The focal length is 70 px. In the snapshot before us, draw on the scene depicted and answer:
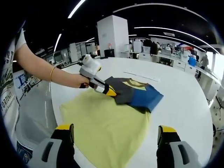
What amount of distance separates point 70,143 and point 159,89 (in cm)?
43.3

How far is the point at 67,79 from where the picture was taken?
227mm

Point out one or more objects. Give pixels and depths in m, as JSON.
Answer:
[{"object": "yellow template", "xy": [105, 122], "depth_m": 0.233}]

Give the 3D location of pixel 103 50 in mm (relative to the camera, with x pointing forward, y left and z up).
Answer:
(3140, 563, 1905)

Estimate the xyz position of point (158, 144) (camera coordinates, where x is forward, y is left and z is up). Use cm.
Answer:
(6.3, -5.6, -6.8)

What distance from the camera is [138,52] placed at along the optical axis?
2.195 m

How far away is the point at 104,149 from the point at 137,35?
6849 mm

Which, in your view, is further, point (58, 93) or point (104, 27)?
point (104, 27)

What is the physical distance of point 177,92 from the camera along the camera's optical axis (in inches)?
12.43

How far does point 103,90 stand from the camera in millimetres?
290

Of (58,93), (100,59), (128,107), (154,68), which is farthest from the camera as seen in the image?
(100,59)

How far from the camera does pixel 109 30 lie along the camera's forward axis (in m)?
2.365

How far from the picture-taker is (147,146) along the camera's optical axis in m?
0.145

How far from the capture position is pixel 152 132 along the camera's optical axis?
0.179 m

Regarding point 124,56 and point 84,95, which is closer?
point 84,95

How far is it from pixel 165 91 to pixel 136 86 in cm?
16.9

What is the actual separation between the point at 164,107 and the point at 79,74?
362 mm

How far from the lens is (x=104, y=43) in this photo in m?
2.872
